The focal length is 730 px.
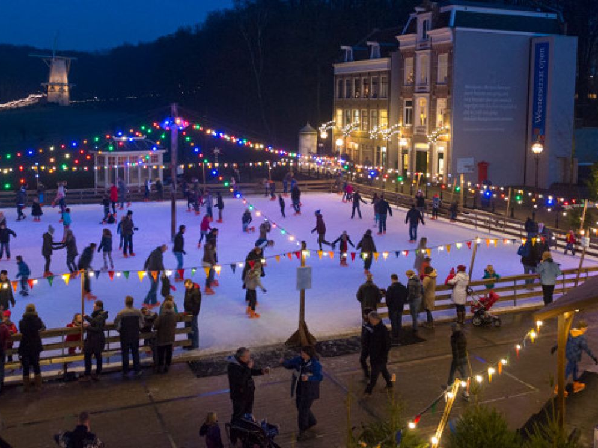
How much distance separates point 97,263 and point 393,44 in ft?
96.2

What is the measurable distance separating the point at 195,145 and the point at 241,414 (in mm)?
47941

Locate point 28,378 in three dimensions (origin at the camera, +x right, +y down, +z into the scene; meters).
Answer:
(-3.91, 2.24, 10.43)

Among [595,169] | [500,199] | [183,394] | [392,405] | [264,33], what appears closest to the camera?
[392,405]

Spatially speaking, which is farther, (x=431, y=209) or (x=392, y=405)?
(x=431, y=209)

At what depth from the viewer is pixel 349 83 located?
47595mm

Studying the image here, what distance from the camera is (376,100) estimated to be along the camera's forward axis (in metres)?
43.9

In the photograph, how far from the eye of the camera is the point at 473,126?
120 ft

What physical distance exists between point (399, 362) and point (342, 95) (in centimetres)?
3844

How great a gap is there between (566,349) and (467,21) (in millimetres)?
27802

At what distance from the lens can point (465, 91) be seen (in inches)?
1417

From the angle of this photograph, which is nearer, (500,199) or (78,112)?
(500,199)

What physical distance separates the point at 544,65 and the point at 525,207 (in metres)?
9.34

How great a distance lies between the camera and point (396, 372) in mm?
11319

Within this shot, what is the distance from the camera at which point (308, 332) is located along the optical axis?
12.1m

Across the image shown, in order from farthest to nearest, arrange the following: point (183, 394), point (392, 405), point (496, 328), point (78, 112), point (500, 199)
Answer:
point (78, 112) → point (500, 199) → point (496, 328) → point (183, 394) → point (392, 405)

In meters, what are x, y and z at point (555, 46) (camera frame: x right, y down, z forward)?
(12.24, -8.50, 35.31)

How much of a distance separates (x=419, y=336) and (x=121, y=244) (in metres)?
10.6

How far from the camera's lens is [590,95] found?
1860 inches

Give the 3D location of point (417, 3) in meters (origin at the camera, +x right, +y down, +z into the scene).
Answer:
(8.75, -16.30, 54.27)

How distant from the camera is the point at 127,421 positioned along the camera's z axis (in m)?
9.33

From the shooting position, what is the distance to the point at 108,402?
10.0 metres
